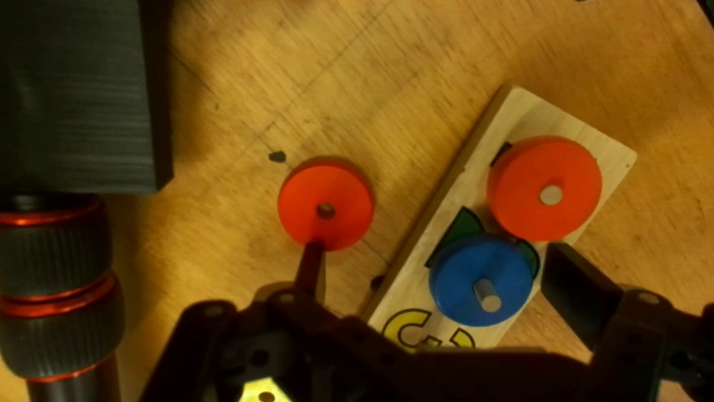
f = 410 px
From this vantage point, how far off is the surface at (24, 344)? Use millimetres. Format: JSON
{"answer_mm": 127}

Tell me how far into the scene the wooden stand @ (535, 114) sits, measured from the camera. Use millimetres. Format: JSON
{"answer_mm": 138}

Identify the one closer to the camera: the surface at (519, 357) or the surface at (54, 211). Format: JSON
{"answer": "surface at (519, 357)"}

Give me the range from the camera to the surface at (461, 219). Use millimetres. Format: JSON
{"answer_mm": 150}

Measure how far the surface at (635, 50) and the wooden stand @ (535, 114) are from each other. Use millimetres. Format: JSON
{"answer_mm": 43}

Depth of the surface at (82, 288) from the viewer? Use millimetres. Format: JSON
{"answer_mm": 132}

